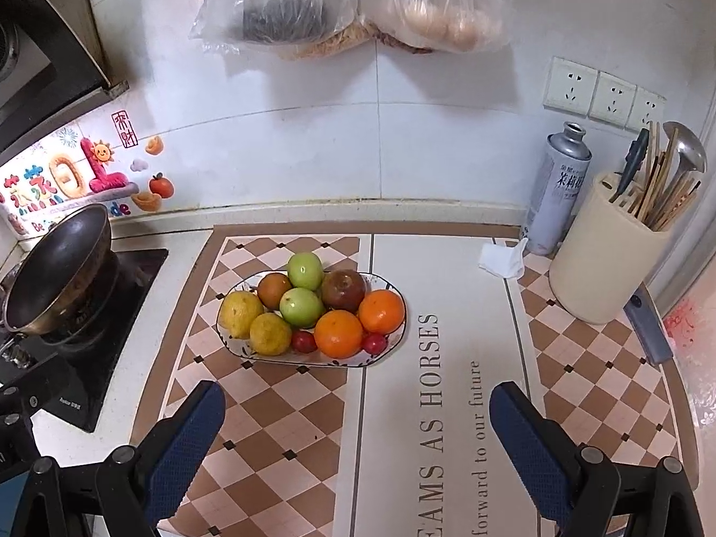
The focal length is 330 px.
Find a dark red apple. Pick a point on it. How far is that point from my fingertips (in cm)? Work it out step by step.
Where the fingertips would meet: at (358, 382), depth ≈ 12.9 cm
Dark red apple: at (344, 289), depth ≈ 44.1 cm
Ahead = object depth - fingertip depth = 44.1 - 12.9 = 31.2 cm
Right of the fingertips ≈ -1.7 cm
Down from the fingertips ≈ -3.8 cm
Straight-line distance = √(ahead² + right² + down²) = √(31.2² + (-1.7)² + (-3.8)²) = 31.5 cm
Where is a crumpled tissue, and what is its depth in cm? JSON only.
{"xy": [503, 259], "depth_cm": 52.3}
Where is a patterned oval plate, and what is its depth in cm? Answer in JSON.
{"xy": [356, 360], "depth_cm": 41.7}
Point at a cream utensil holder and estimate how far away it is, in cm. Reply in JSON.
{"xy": [608, 264], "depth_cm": 36.1}
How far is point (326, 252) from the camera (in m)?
0.573
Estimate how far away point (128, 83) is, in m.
0.384
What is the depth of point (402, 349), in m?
0.446
